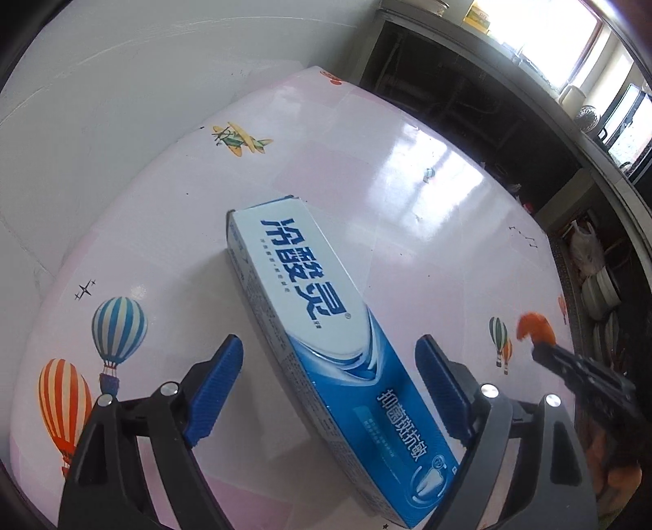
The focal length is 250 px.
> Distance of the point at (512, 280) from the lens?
About 0.228 m.
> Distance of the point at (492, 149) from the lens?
About 0.949 m.
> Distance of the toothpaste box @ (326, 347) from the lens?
About 0.105 m.
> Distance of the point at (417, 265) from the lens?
About 0.192 m.
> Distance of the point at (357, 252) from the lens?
About 0.180 m.
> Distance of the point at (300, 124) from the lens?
About 0.245 m.
